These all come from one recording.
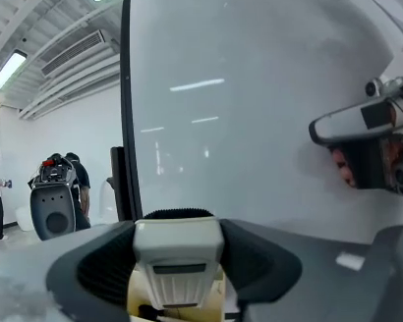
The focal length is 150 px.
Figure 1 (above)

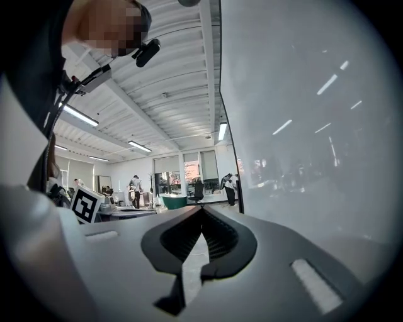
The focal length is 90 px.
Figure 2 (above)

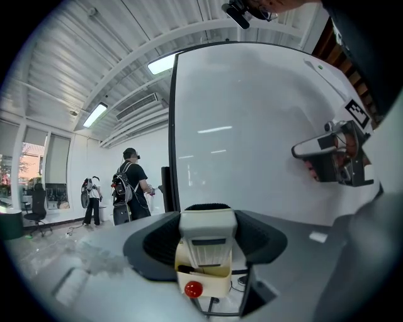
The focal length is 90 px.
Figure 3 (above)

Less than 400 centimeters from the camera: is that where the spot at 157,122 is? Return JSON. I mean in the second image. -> {"result": true}
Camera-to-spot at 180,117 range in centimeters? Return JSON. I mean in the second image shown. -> {"result_cm": 238.6}
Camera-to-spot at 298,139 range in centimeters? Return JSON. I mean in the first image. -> {"result_cm": 20.7}
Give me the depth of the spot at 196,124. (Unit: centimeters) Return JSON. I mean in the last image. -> {"result_cm": 23.9}
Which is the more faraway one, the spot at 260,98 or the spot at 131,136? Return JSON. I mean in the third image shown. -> {"result": "spot at 131,136"}
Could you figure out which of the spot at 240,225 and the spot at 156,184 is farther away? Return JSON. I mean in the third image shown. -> {"result": "spot at 156,184"}
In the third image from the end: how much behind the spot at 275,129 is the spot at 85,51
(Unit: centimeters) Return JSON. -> {"result_cm": 91.4}
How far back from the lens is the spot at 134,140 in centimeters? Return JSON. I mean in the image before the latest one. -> {"result_cm": 307.6}
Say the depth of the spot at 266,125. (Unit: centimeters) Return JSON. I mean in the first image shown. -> {"result_cm": 20.7}
